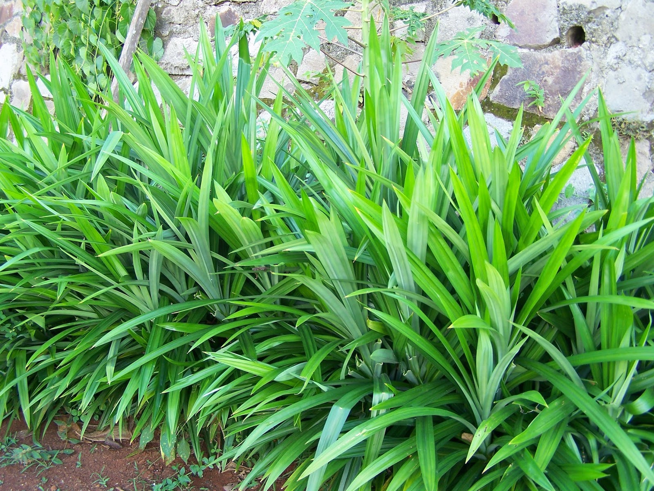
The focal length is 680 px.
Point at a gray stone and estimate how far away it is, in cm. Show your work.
Location: (545, 76)
Edges: (490, 99), (587, 61)
Size in pixels = √((587 − 490)² + (99 − 61)²) = 104 px
Real size ≈ 27.6 cm
Depth = focal length × real size / size in pixels = 680 × 27.6 / 104 = 180.5 cm
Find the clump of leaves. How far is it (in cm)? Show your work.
Location: (475, 50)
Edges: (437, 47), (519, 57)
Size in pixels = √((519 − 437)² + (57 − 47)²) = 83 px
Real size ≈ 19.0 cm
Depth = focal length × real size / size in pixels = 680 × 19.0 / 83 = 155.7 cm
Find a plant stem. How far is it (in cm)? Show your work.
Location: (341, 64)
Edges: (320, 50), (362, 77)
Size in pixels = √((362 − 320)² + (77 − 50)²) = 50 px
Real size ≈ 12.5 cm
Depth = focal length × real size / size in pixels = 680 × 12.5 / 50 = 170.0 cm
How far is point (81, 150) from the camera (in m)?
1.509
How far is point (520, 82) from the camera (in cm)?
183.4
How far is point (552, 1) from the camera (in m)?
1.801
